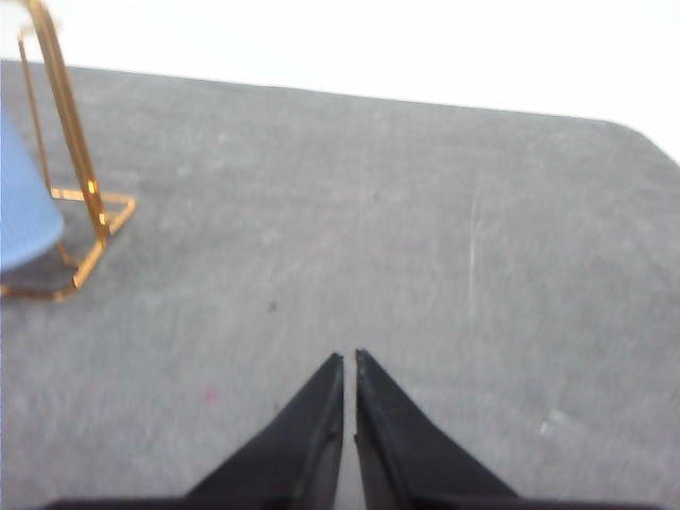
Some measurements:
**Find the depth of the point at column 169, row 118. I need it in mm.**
Roughly 552 millimetres.

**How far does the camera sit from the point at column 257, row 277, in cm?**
Estimated at 34.4 centimetres.

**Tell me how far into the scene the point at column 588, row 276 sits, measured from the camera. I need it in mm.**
384 millimetres or so.

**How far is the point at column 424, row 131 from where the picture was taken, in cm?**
Maybe 59.9 centimetres.

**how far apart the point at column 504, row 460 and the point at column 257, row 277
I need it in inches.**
Roughly 7.7 inches in a straight line.

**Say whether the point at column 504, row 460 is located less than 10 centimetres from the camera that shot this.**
Nope.

